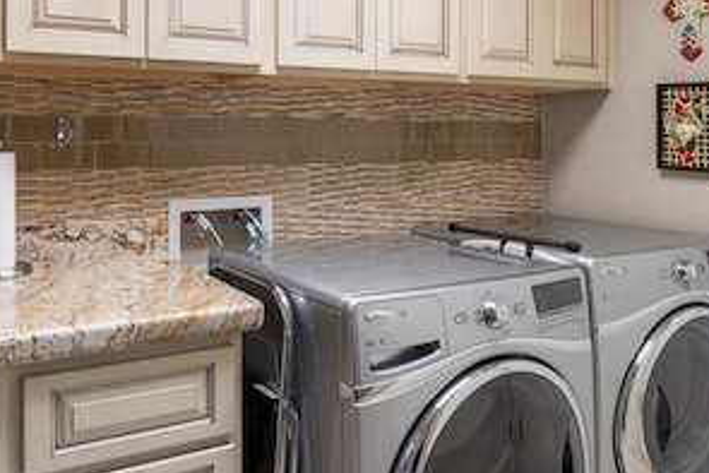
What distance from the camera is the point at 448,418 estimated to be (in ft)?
4.96

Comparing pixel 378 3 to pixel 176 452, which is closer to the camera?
pixel 176 452

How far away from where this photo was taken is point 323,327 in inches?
57.3

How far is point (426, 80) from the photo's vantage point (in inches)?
81.6

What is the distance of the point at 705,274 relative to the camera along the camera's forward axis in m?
2.16

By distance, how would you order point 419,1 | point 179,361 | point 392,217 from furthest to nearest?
point 392,217
point 419,1
point 179,361

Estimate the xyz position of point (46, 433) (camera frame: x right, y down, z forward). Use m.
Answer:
(-0.55, 0.35, 1.19)

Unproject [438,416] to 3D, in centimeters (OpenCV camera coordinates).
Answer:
(16, 36, 149)

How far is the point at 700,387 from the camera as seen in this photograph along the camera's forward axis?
7.17 feet

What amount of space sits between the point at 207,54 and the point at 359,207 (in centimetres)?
92

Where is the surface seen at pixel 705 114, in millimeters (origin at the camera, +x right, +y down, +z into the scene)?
(1080, -400, 2340)

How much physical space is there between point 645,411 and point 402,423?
85 cm

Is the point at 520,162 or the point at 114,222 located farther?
the point at 520,162

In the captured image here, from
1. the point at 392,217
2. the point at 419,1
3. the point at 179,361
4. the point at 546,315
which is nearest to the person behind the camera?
the point at 179,361

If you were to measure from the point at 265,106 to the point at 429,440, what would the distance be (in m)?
1.13

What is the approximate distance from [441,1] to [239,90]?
0.66m

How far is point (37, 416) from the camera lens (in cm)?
118

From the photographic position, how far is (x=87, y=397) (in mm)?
1230

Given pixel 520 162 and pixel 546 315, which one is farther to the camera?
pixel 520 162

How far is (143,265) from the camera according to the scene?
5.74ft

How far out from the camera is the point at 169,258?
1.96 meters

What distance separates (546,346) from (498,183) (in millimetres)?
1197

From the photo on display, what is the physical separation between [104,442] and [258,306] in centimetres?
39
